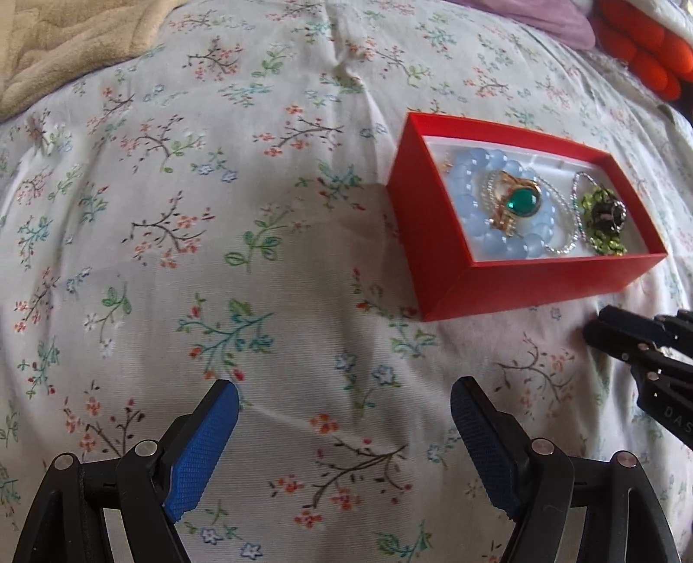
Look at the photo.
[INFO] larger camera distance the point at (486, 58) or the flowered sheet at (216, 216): the point at (486, 58)
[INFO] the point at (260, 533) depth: 106 millimeters
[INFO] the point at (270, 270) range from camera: 153 millimeters
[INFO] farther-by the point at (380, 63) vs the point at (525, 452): 174 millimeters
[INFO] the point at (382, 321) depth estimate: 151 millimeters
